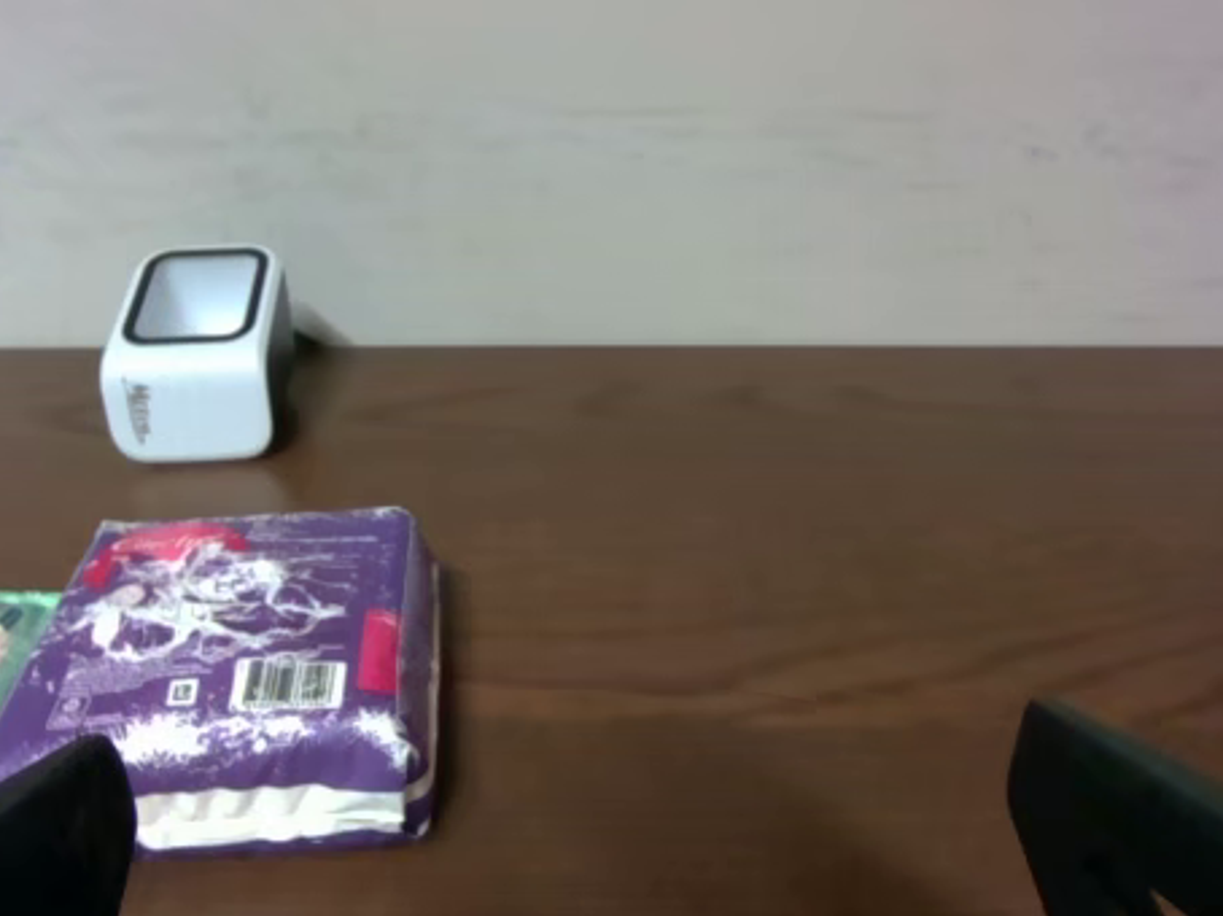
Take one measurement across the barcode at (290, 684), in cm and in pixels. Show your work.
Real span ≈ 3.1 cm
Edge pixels: (235, 684), (343, 684)
Span in pixels = 343 - 235 = 108 px
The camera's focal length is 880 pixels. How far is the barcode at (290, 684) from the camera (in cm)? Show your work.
Depth = focal length · real span / span in pixels = 880 · 3.1 / 108 = 25.3 cm
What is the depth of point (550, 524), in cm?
42.4
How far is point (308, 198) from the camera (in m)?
0.566
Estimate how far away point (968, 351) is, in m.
0.590
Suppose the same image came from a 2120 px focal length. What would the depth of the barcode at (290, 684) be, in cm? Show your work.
Depth = focal length · real span / span in pixels = 2120 · 3.1 / 108 = 60.9 cm
